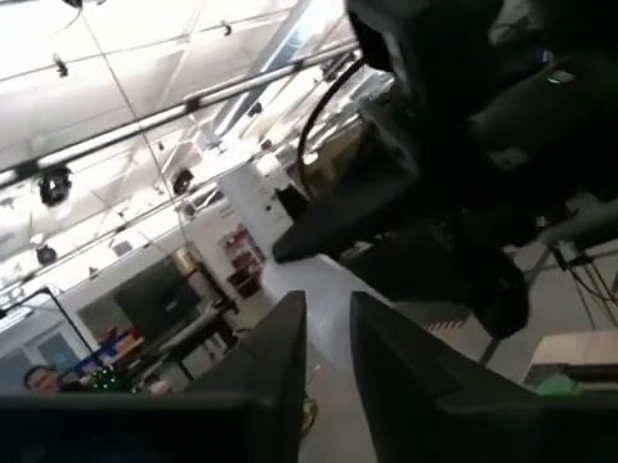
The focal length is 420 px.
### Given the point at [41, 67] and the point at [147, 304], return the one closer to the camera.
the point at [41, 67]

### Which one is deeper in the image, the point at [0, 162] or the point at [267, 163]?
the point at [267, 163]

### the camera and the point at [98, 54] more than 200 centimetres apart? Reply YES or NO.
YES

